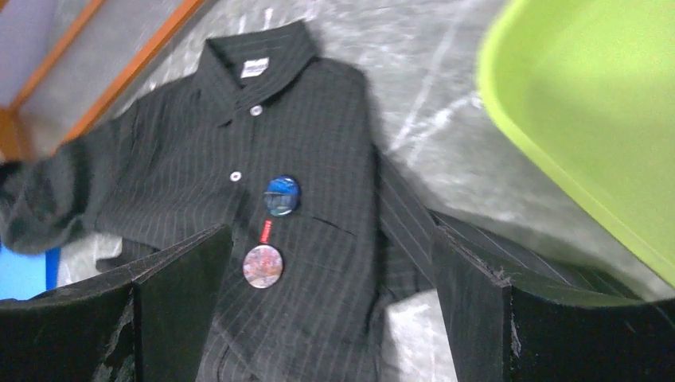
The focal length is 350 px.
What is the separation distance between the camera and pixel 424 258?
30.0 centimetres

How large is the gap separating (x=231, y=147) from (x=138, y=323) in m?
0.343

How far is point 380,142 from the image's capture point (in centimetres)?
33.7

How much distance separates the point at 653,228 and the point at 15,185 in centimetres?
76.3

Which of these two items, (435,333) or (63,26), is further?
(63,26)

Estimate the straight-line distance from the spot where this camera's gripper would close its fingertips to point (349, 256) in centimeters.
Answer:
18.2

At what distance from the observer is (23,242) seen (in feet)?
1.687

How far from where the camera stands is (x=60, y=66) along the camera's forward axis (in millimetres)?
585

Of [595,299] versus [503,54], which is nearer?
[595,299]

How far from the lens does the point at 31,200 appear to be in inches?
19.87

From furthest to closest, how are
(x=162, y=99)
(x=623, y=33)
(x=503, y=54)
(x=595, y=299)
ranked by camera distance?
1. (x=162, y=99)
2. (x=623, y=33)
3. (x=503, y=54)
4. (x=595, y=299)

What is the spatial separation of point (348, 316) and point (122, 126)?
1.379 feet

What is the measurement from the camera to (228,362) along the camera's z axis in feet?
1.208

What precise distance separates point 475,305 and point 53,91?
75.2cm

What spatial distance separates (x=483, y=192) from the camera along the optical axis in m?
0.293

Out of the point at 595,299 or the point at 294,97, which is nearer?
the point at 595,299

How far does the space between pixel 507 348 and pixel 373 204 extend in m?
0.245

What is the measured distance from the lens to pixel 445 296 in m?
0.126

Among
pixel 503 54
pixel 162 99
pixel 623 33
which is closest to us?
pixel 503 54

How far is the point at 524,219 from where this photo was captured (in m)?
0.278

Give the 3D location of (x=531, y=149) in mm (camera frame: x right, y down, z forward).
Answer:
(116, -25, 212)

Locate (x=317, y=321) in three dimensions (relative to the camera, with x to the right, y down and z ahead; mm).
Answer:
(-25, 127, 332)

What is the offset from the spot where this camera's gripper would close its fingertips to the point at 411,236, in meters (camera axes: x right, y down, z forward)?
(0.066, 0.023, 0.158)

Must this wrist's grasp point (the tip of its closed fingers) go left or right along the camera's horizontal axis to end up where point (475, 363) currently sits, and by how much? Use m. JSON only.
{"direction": "right", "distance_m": 0.044}

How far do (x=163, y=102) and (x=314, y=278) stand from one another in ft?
1.079

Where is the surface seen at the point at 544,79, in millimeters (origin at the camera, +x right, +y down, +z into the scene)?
(165, -90, 282)

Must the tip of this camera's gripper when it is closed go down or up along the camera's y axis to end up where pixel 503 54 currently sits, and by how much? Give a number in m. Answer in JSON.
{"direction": "up", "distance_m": 0.112}
